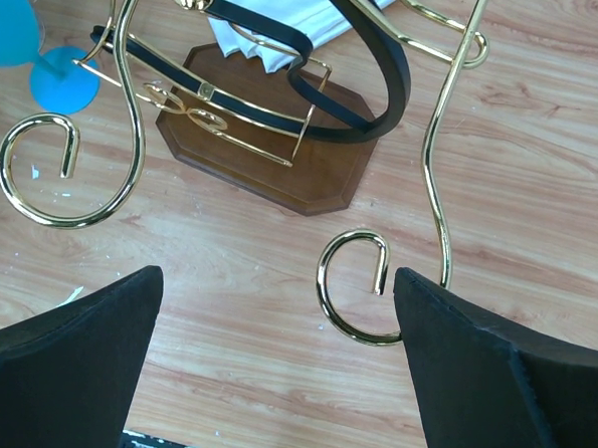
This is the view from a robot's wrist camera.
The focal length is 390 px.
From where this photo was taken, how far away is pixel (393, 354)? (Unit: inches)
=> Somewhere near 15.4 in.
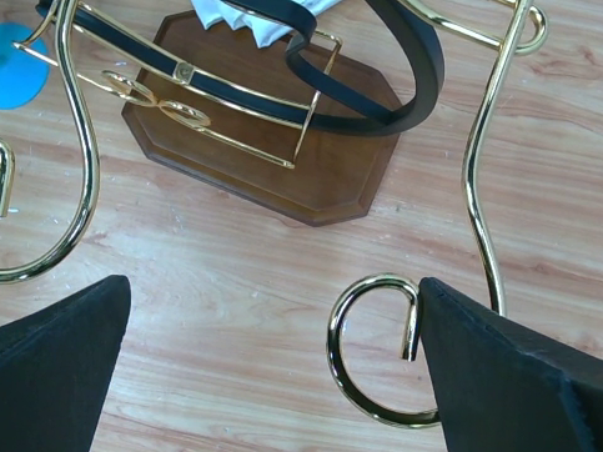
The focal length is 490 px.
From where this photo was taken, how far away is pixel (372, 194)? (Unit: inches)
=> Somewhere near 15.5 in.
